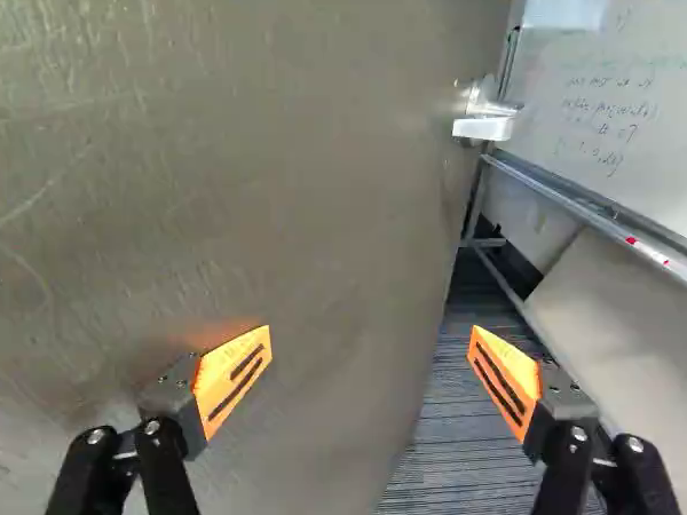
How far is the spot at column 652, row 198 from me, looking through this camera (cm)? Roughly 68.0 centimetres.
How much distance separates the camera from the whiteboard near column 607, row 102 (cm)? Roughly 81.5 centimetres.
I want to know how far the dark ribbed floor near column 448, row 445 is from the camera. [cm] Roughly 88.2 centimetres.
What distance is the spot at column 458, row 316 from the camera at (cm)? Roughly 139.5 centimetres.
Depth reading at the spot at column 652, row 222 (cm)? Roughly 67.7 centimetres.
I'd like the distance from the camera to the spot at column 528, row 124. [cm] Roughly 120.8 centimetres.
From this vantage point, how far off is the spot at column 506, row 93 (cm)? Roughly 134.6 centimetres.
